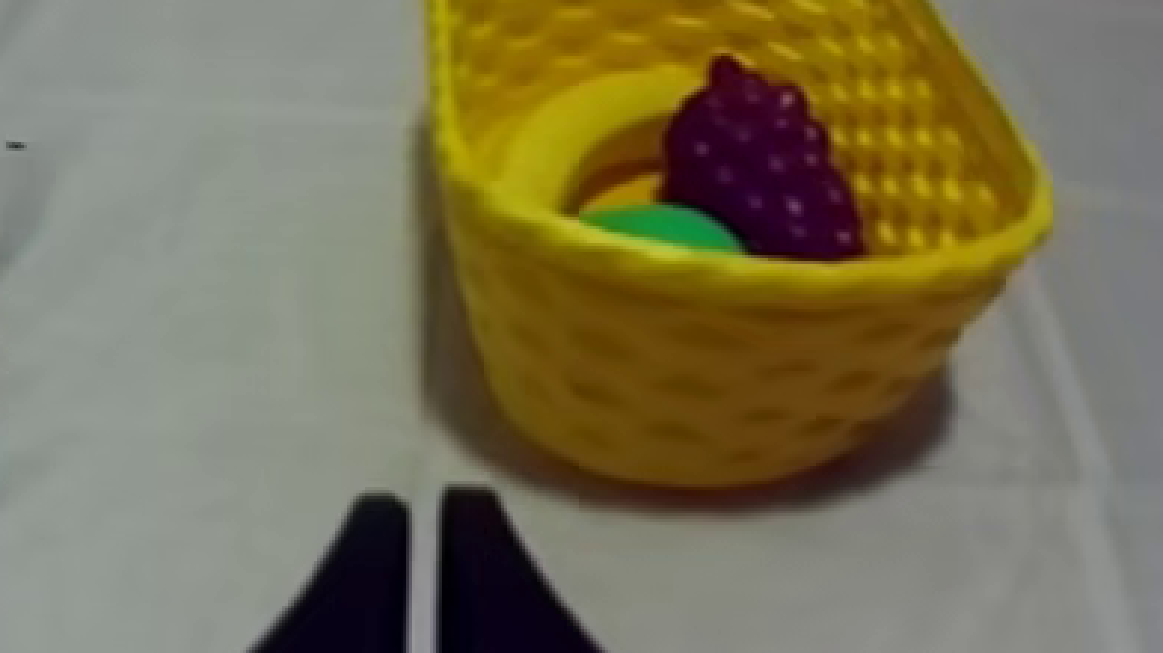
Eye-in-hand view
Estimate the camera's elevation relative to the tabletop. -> The camera is at 10.7 inches.
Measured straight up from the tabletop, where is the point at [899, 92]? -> It's 2.6 inches up.
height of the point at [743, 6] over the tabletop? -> Its height is 2.2 inches.
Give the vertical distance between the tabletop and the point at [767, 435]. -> Its height is 1.5 inches.
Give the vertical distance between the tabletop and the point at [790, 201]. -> Its height is 1.8 inches.
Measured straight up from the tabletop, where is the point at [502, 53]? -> It's 1.6 inches up.
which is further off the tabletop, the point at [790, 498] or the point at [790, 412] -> The point at [790, 412] is higher.
